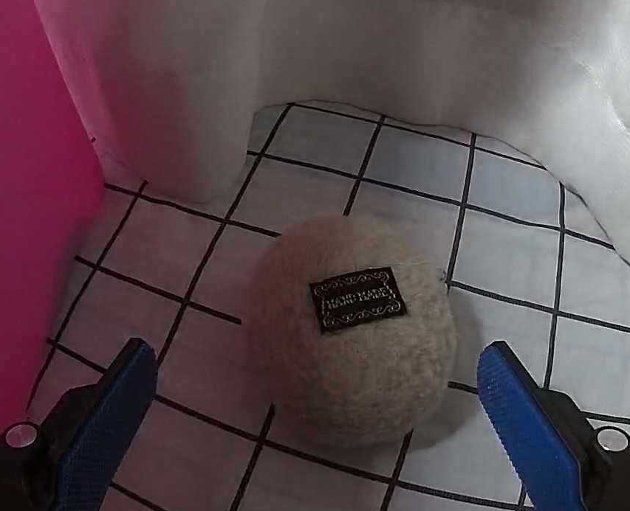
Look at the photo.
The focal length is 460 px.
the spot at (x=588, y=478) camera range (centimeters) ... 6.4
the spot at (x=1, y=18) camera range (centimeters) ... 9.7
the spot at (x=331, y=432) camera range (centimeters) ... 12.3
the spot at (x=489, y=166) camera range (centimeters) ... 19.9
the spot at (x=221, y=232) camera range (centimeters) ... 18.7
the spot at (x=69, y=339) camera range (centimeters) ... 16.6
